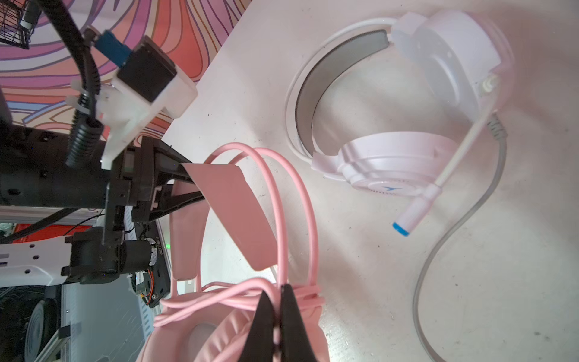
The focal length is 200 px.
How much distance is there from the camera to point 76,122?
0.13 m

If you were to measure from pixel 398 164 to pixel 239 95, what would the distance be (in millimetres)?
346

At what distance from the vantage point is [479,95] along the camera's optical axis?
147 millimetres

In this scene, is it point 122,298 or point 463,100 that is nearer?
point 463,100

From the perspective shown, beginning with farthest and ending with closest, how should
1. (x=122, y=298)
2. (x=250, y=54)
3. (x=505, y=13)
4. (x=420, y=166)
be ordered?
(x=122, y=298), (x=250, y=54), (x=505, y=13), (x=420, y=166)

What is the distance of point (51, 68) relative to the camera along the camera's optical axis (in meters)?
0.41

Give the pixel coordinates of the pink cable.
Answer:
[305, 296]

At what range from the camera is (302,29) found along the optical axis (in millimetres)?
358

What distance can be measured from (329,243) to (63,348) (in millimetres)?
914

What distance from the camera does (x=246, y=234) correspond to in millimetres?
160

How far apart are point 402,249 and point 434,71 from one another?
17.0cm

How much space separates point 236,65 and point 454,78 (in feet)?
1.29

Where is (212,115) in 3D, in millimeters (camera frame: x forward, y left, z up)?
(450, 144, 133)

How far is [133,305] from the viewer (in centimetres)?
46.7

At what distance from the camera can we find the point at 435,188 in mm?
109

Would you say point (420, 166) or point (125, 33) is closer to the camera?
point (420, 166)

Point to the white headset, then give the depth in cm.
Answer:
[391, 166], 15.9 cm

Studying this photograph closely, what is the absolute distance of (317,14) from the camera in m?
0.35

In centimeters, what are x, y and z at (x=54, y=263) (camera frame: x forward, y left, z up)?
(31.2, 34.5, -12.0)
